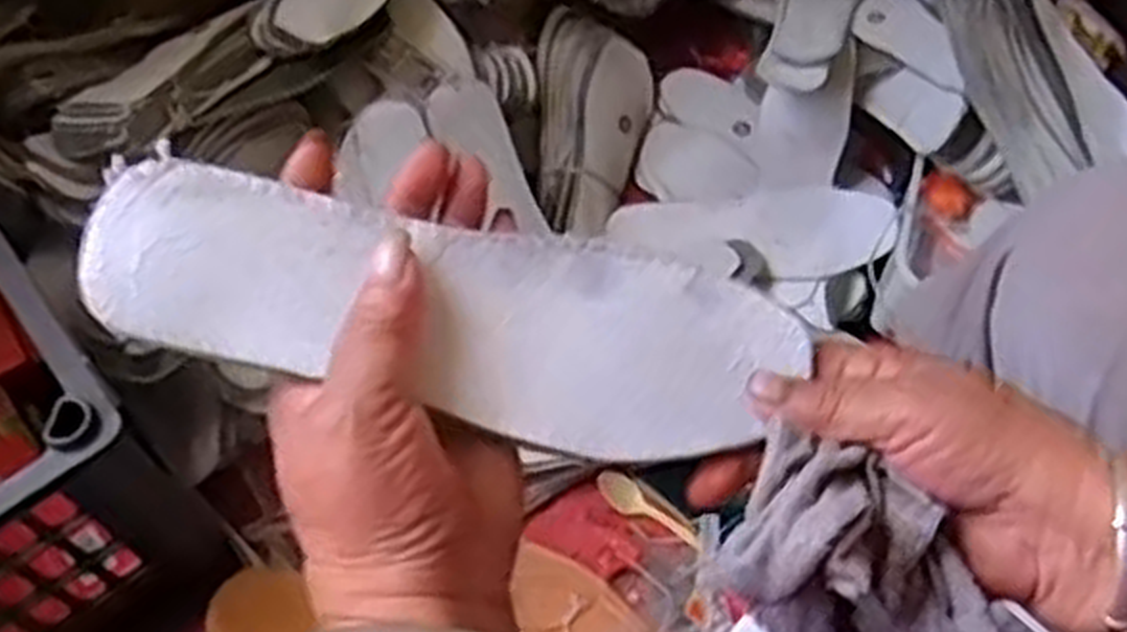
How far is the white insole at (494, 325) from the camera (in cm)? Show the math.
Edges: (88, 218), (807, 372)
Real span ≈ 23.2 cm
Span in the image = √((807 - 88)² + (372 - 218)²) = 735 px
Focal length ≈ 1190 px
Distance = focal length · real span / span in the image = 1190 · 23.2 / 735 = 37.6 cm
